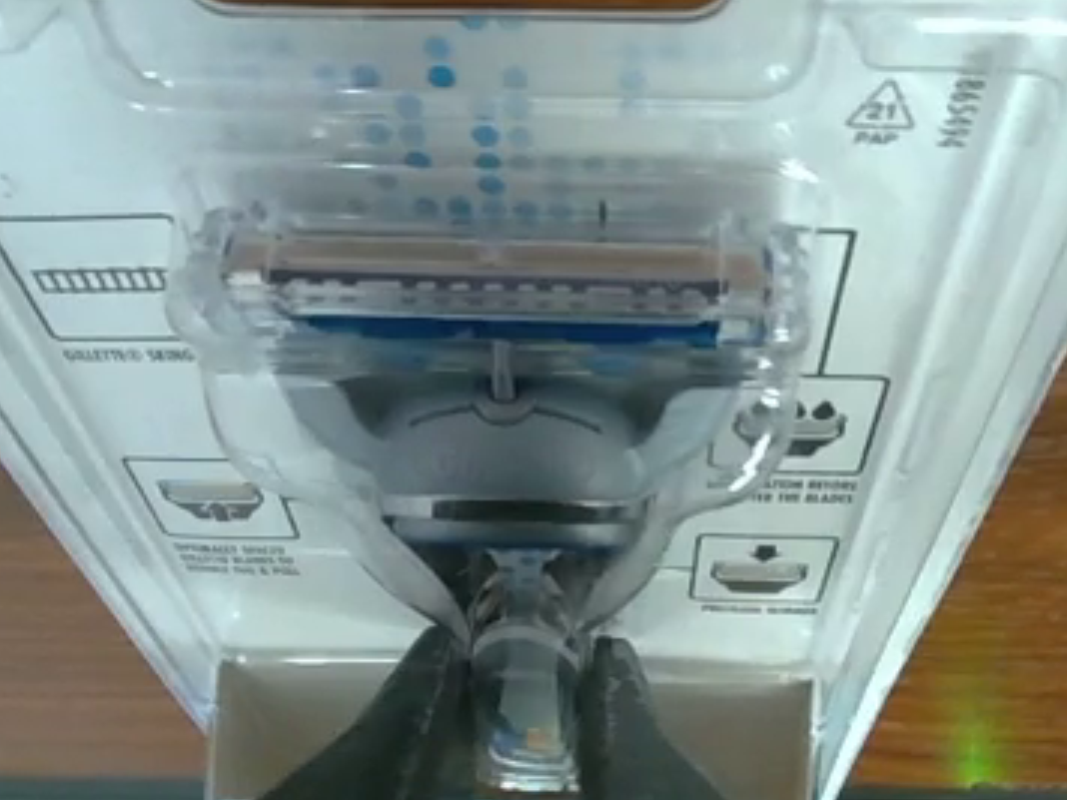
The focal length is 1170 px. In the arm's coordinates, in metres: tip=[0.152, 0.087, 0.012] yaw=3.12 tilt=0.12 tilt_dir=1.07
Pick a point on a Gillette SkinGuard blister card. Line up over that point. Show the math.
Gillette SkinGuard blister card: pixel (759, 259)
Where the gripper would land: (530, 648)
Error right in the picture ~ 0.019 m
Error up in the picture ~ 0.070 m
Picture right, in the arm's axes = (cos(yaw), sin(yaw)) = (cos(3.12), sin(3.12)) = (-1.000, 0.022)
Picture up, in the arm's axes = (-sin(yaw), cos(yaw)) = (-0.022, -1.000)
Move = error right * picture right + error up * picture up = 0.019 * (-1.000, 0.022) + 0.070 * (-0.022, -1.000) = (-0.021, -0.070) m
Goal = tip + move = (0.152, 0.087) + (-0.021, -0.070) = (0.131, 0.017) m
Distance to move = sqrt((-0.021)**2 + (-0.070)**2) = 0.073 m
Already lined up (within 0.02 m)? 0.073 >= 0.02, so no
